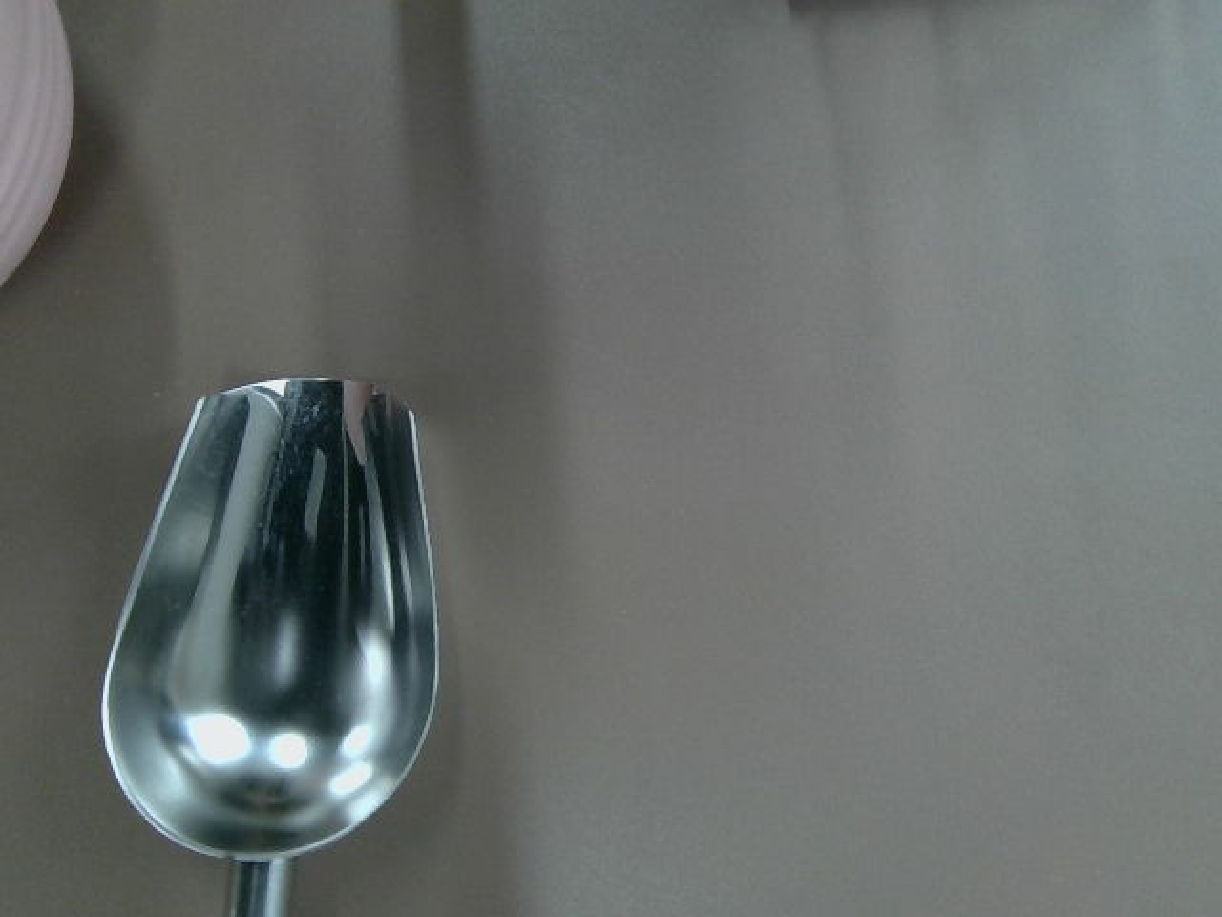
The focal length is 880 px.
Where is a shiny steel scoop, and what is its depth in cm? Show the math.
Position in the image: (275, 633)
Endpoints: (220, 857), (359, 384)
Size in the image = sqrt((359 - 220)^2 + (857 - 384)^2) = 493 px
Physical size: about 14.7 cm
Depth = focal length * physical size / size in the image = 880 * 14.7 / 493 = 26.2 cm
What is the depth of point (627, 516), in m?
0.303
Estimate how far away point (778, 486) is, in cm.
30.4
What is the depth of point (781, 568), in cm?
30.3
